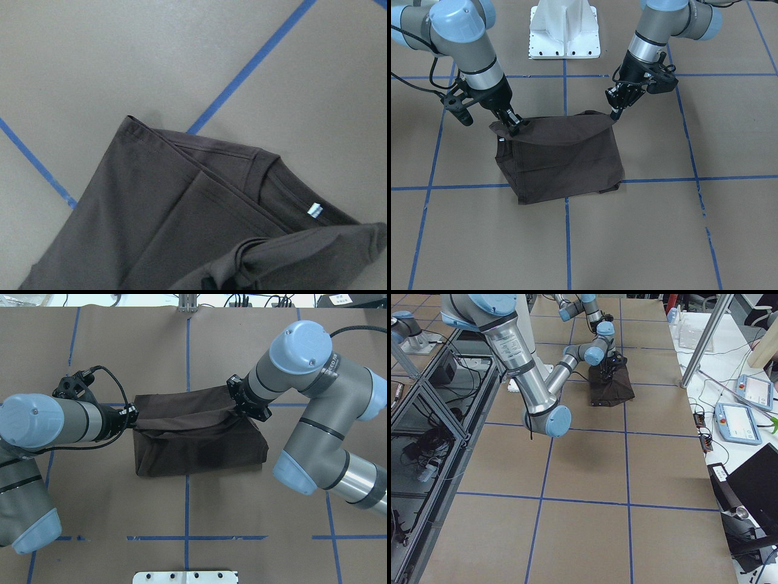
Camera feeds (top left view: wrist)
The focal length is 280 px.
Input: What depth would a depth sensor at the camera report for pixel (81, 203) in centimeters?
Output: 34.0 cm
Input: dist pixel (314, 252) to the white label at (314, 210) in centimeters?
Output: 5.8 cm
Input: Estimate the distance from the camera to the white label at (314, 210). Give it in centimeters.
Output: 27.5 cm
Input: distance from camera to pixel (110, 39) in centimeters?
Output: 33.5 cm
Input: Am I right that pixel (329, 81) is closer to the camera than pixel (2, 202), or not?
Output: yep
